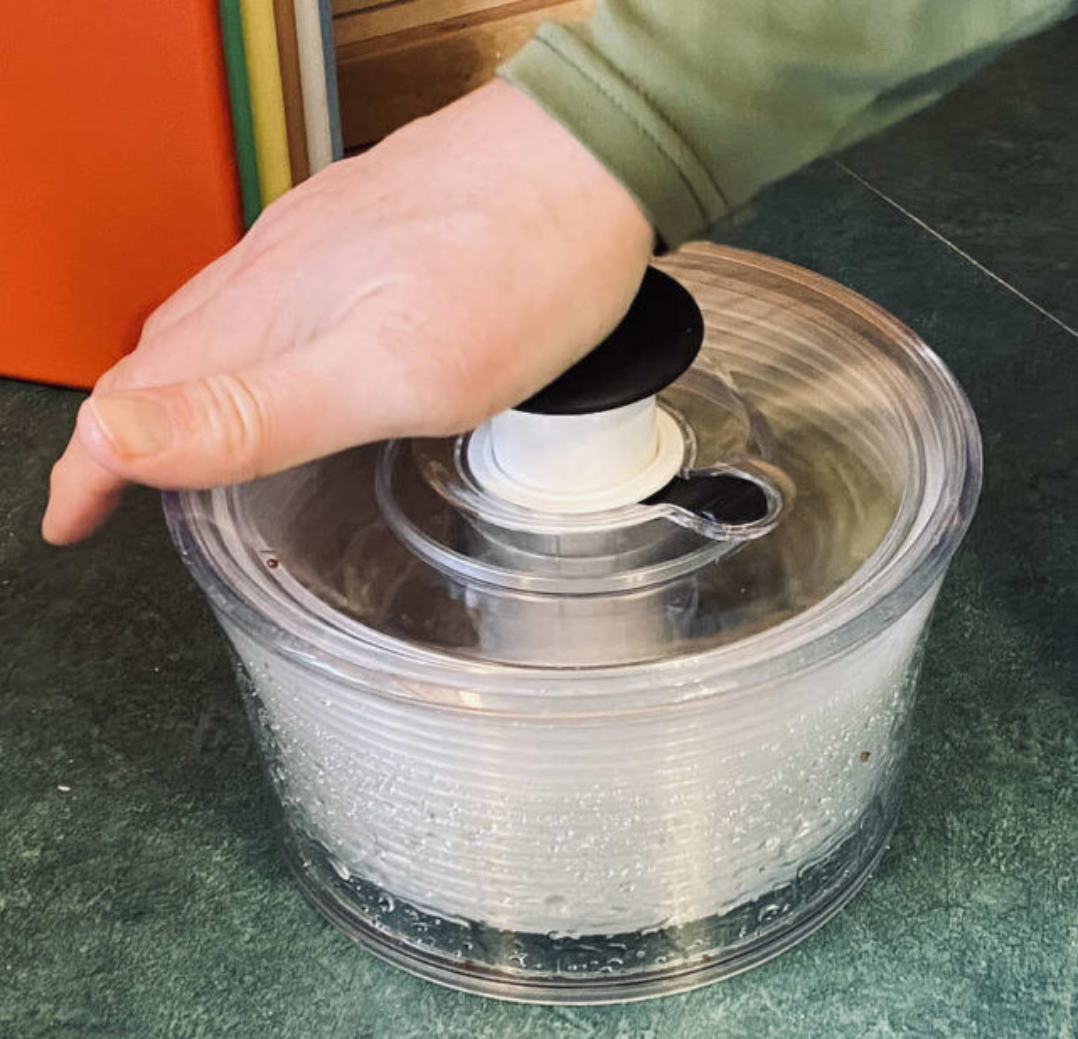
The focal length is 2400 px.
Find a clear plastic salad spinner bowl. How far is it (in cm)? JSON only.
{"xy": [610, 644], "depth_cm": 77.6}
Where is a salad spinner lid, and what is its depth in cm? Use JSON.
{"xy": [610, 492], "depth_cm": 79.8}
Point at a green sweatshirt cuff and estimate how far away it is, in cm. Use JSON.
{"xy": [619, 132], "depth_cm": 68.0}
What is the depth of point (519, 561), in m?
0.798
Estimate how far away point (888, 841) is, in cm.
83.9
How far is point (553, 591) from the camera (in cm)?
78.6
